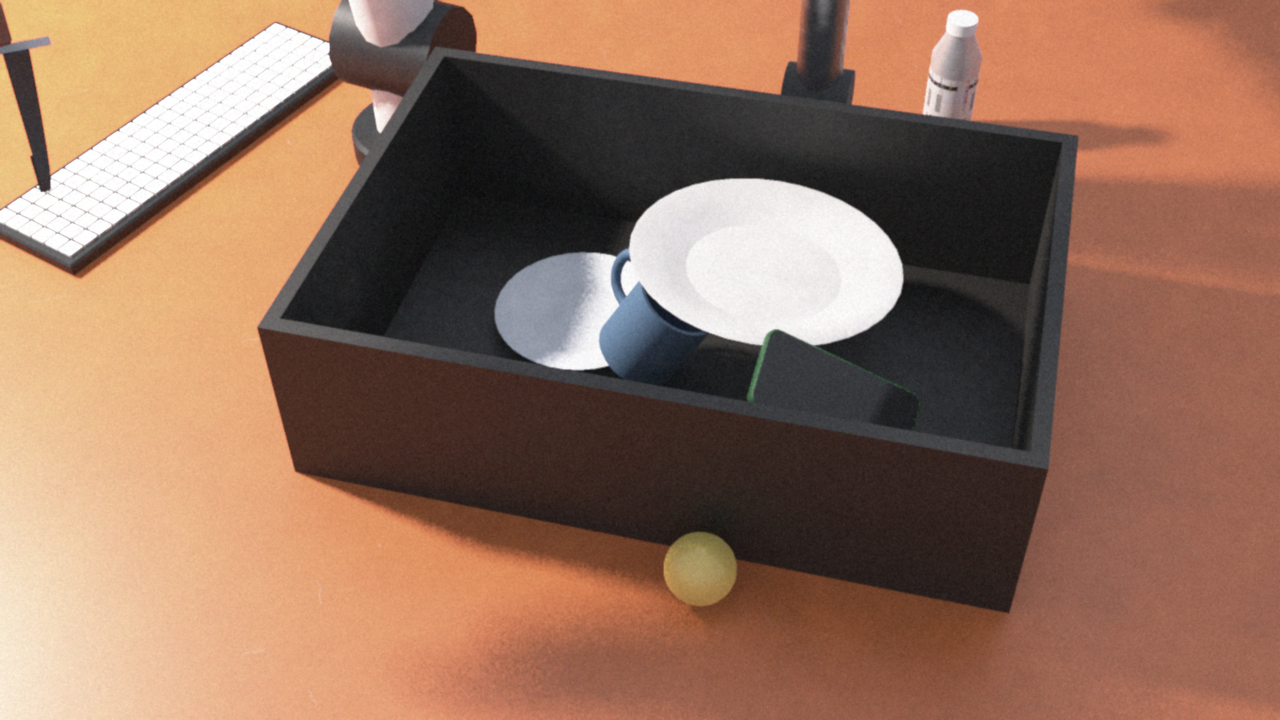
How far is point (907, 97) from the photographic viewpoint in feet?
5.44

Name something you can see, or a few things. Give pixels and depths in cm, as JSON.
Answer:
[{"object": "ball", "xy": [700, 569], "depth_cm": 113.9}, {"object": "mug", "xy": [644, 334], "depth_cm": 127.5}]

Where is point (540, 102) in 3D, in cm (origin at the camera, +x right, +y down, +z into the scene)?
(-9.5, -24.5, 143.2)

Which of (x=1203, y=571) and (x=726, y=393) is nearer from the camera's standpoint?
(x=1203, y=571)

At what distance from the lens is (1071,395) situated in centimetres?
133.3

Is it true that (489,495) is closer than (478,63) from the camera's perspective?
Yes

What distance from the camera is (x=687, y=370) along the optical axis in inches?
53.43

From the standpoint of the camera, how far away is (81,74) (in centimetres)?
171.0

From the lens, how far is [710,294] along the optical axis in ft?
4.20

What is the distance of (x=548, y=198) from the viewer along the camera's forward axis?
1514mm

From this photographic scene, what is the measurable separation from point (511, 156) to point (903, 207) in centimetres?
38.7

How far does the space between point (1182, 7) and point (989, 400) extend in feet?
2.38

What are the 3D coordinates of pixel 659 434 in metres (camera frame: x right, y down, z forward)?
(0.015, 0.056, 1.128)

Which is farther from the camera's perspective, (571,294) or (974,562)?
(571,294)

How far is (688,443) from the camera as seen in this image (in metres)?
1.13

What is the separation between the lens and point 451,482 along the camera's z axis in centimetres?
123.5

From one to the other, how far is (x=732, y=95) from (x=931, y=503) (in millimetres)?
457

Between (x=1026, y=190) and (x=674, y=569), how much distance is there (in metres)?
0.50
